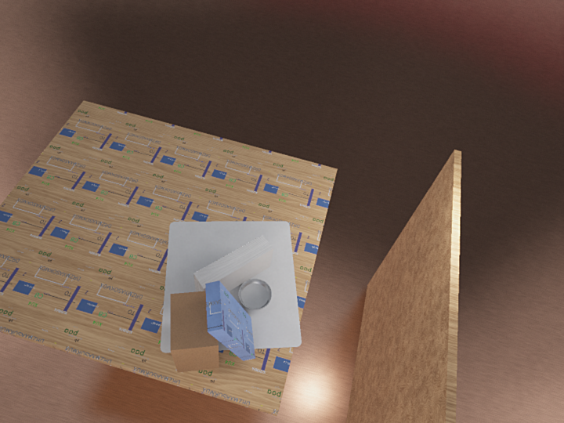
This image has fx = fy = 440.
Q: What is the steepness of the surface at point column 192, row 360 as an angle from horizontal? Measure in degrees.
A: 90 deg.
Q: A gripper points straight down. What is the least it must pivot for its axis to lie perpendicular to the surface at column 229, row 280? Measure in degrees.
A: 90 deg.
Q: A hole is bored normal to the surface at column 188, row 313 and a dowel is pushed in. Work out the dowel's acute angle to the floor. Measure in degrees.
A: 90 deg.
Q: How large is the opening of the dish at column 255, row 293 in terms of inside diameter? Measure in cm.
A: 8 cm.
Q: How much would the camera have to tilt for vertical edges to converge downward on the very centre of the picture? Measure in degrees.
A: 35 deg.
